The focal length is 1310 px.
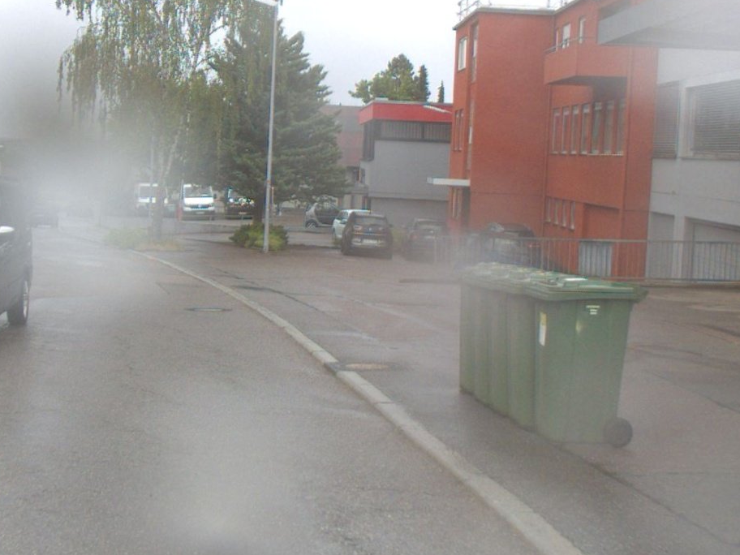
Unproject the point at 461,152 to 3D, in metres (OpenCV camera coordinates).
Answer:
(3.98, -5.23, 58.27)

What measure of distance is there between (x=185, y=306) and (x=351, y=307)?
104 inches

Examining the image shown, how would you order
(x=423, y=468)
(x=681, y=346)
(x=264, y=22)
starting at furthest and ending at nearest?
(x=264, y=22) → (x=681, y=346) → (x=423, y=468)

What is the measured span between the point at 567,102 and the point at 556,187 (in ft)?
10.7

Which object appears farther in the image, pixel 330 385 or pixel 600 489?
pixel 330 385

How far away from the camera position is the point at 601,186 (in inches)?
1749

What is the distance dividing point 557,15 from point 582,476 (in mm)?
46811

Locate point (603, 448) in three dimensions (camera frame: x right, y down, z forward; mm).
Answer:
(1538, 1080, 9030)

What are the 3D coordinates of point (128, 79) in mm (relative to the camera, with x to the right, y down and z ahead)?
(-8598, -6746, 46002)

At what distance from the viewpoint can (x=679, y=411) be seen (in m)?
10.6

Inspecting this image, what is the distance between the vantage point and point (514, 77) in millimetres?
53371

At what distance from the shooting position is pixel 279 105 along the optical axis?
50776 mm

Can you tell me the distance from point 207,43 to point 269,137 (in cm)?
480

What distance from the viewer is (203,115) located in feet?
164

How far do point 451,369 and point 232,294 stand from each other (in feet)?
36.8

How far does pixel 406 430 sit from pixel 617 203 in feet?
110

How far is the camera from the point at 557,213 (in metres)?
52.2

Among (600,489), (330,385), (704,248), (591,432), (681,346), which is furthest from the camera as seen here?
(704,248)

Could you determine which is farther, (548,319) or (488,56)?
(488,56)

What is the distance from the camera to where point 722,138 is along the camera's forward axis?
1490 inches

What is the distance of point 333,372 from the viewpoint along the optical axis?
42.6 ft

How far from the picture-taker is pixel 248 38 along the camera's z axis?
47213 mm

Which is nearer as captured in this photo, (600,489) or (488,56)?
(600,489)
